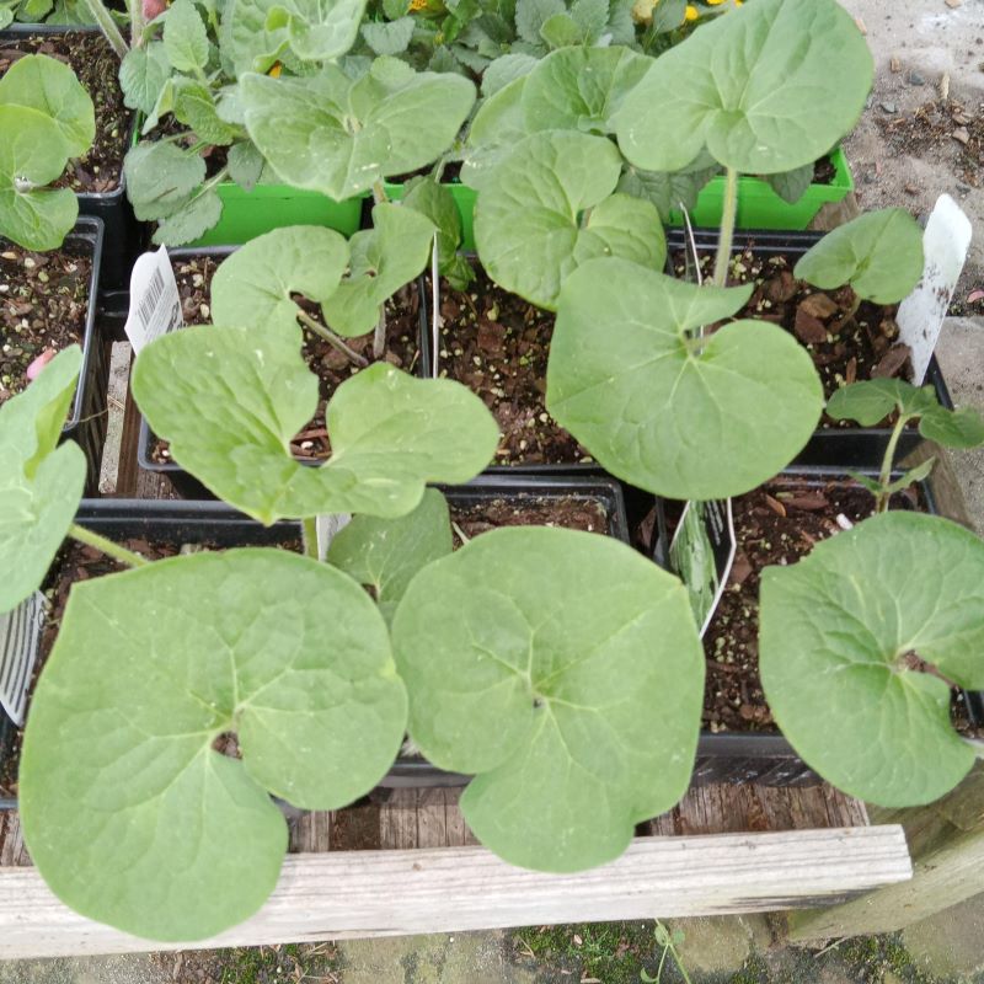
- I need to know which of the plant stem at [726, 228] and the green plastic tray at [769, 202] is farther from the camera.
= green plastic tray
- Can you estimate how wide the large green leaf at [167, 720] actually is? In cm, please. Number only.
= 11.4
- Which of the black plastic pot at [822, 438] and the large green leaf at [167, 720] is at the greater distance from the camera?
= black plastic pot
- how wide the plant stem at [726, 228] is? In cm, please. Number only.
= 0.4
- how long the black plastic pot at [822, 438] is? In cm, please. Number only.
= 10.8
